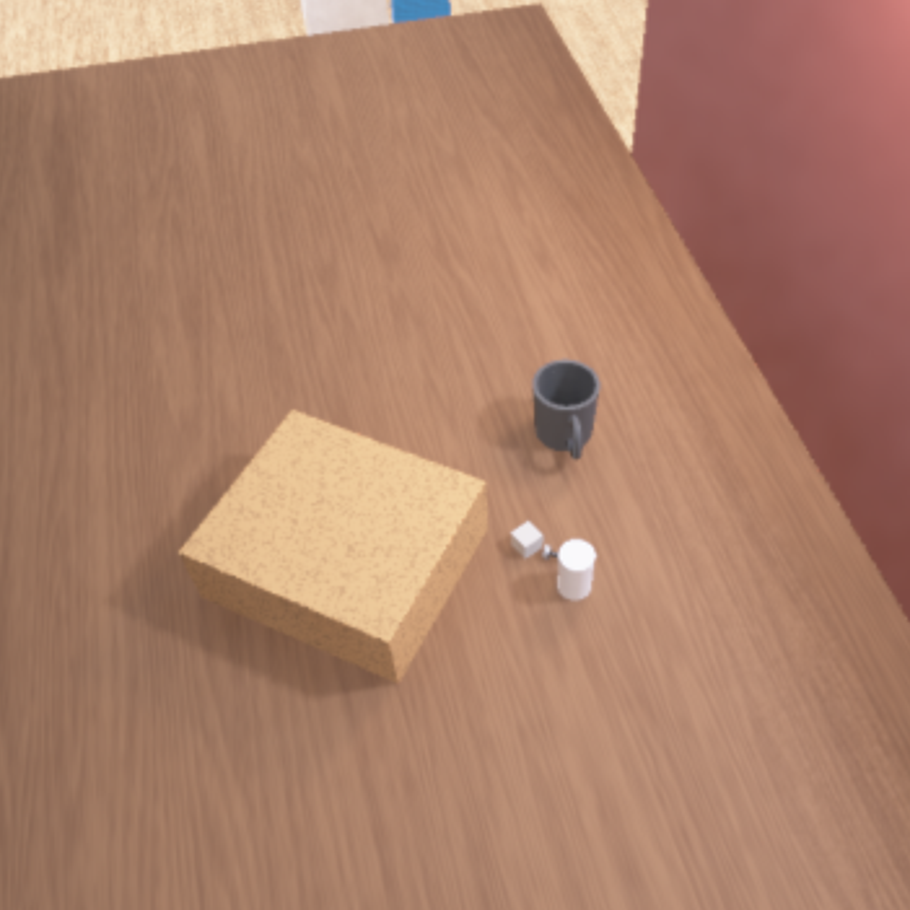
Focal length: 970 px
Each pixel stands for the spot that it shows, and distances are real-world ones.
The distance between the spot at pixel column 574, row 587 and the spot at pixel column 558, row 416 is 19 centimeters.
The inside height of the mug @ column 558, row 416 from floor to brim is 7 centimeters.
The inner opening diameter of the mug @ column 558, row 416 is 6 centimeters.
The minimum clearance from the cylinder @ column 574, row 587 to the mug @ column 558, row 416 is 12 centimeters.
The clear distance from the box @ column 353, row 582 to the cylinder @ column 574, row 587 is 9 centimeters.
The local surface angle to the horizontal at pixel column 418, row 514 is 0°.
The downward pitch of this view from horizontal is 52°.
